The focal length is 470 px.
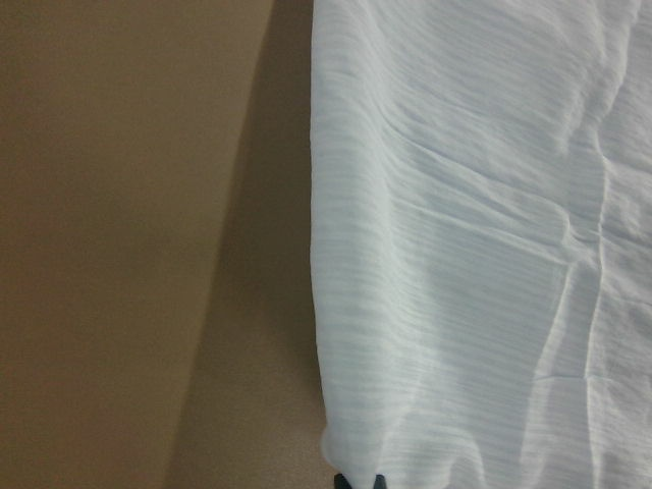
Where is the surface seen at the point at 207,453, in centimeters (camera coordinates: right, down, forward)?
(-5.0, 8.7, 20.0)

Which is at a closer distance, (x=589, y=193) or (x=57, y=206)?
(x=57, y=206)

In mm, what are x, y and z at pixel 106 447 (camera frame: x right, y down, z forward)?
(-88, 80, 189)

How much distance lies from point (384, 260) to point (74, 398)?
5.30 inches

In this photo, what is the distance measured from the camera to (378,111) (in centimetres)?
21.0

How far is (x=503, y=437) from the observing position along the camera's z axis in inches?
9.21

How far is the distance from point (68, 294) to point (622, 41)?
306mm

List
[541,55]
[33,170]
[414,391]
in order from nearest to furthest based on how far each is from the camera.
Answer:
1. [33,170]
2. [414,391]
3. [541,55]

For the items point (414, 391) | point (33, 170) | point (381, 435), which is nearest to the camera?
point (381, 435)

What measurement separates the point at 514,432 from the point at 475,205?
0.377 ft

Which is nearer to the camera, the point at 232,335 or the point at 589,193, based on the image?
the point at 232,335

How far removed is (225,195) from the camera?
20.4 centimetres

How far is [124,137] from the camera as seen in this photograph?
19.3 centimetres

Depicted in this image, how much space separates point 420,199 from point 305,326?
81 millimetres

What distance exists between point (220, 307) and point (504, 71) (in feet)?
0.595

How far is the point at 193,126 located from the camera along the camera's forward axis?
200 millimetres

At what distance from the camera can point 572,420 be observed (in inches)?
9.70

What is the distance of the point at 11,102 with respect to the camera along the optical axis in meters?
0.182

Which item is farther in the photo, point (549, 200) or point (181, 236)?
point (549, 200)

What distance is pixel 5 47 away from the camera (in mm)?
181

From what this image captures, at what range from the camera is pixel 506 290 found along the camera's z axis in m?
0.237

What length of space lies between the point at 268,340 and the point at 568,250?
0.163 meters

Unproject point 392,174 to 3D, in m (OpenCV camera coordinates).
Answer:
(0.031, -0.034, 0.220)
